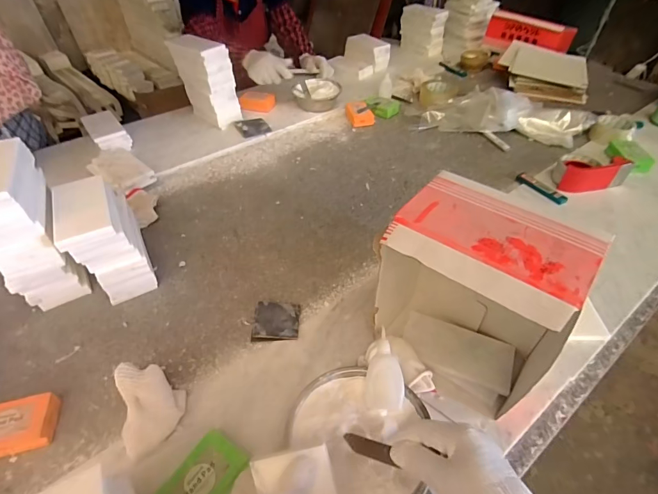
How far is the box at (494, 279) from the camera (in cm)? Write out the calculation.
Edges: (376, 249), (571, 334)
Actual size ≈ 25.7 cm
Size in the image = √((571 − 376)² + (334 − 249)²) = 213 px
Focal length ≈ 380 px
Depth = focal length × actual size / size in the image = 380 × 25.7 / 213 = 45.8 cm
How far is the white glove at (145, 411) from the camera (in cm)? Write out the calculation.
Edges: (131, 363), (131, 459)
Actual size ≈ 12.2 cm
Size in the image = 459 − 363 = 96 px
Depth = focal length × actual size / size in the image = 380 × 12.2 / 96 = 48.3 cm
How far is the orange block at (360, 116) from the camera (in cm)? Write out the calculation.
Edges: (345, 114), (374, 114)
Actual size ≈ 8.2 cm
Size in the image = 374 − 345 = 29 px
Depth = focal length × actual size / size in the image = 380 × 8.2 / 29 = 107.4 cm
